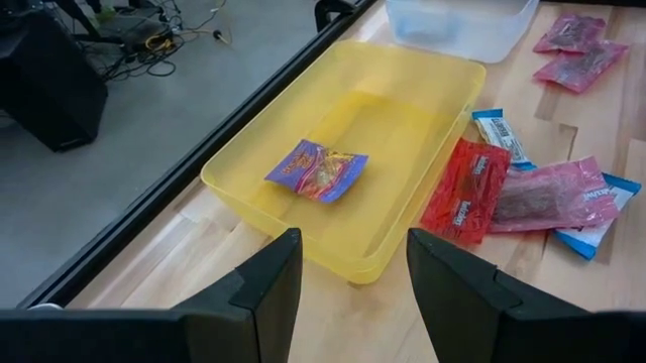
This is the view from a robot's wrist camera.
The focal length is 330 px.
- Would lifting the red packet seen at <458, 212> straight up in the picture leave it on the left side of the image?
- no
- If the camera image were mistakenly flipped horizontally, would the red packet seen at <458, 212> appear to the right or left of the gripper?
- left
